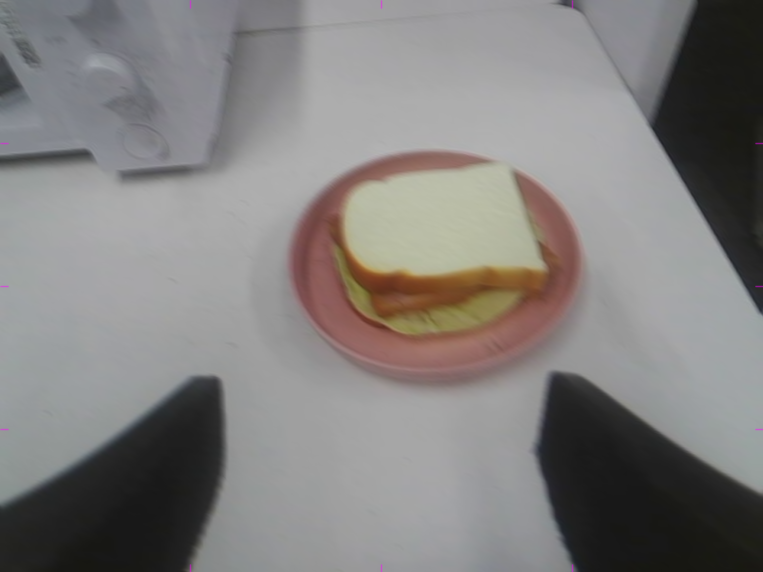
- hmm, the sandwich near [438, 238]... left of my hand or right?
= right
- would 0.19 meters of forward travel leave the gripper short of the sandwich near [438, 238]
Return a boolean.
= True
